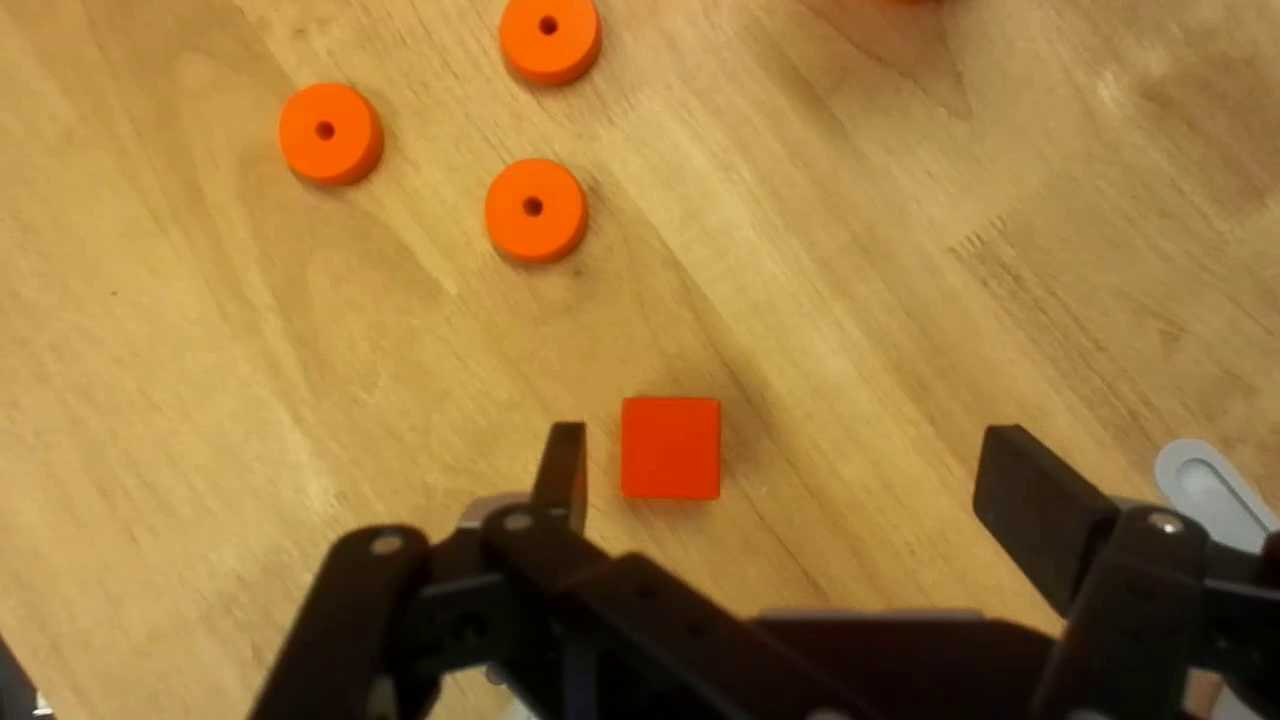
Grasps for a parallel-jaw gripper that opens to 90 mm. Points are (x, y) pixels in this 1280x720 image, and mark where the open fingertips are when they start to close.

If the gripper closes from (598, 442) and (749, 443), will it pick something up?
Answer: Yes

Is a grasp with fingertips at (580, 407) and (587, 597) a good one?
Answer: No

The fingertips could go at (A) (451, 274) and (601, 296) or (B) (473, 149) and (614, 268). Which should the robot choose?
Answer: B

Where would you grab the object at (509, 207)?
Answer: [[481, 267], [598, 162]]

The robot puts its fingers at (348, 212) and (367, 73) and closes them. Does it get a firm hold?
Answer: Yes

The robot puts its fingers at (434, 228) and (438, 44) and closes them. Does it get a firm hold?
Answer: No

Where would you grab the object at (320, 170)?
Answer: [[293, 201], [380, 74]]

